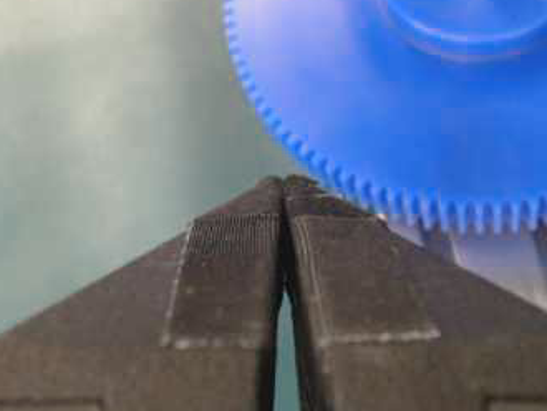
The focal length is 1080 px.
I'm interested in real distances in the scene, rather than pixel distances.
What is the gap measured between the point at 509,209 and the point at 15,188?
0.546 feet

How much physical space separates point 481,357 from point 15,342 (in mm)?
41

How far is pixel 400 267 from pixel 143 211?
238 millimetres

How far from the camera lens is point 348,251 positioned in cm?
12.1

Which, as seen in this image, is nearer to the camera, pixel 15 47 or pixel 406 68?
pixel 406 68

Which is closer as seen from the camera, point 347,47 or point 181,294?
point 181,294

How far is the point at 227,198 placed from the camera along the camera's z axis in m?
0.342

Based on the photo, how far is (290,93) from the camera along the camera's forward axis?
0.300m

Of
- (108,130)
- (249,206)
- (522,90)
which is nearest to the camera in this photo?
(249,206)

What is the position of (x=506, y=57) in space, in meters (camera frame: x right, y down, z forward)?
(0.063, -0.040, 0.291)

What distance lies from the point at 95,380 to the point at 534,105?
21.8 centimetres

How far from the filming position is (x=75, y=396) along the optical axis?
8.6cm

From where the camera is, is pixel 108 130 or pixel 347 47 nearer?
pixel 347 47

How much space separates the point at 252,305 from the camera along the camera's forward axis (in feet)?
0.356

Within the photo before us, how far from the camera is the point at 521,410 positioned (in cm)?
8.3

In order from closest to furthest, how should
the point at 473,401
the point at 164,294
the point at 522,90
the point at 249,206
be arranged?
the point at 473,401 → the point at 164,294 → the point at 249,206 → the point at 522,90

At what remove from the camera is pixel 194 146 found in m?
0.352

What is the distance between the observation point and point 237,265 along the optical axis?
0.117 m

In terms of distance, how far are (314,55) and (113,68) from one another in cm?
9.5

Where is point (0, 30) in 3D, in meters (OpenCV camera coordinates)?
(-0.098, -0.063, 0.386)

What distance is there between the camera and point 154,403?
85 millimetres

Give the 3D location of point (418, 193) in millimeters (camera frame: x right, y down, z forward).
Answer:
(38, -3, 284)
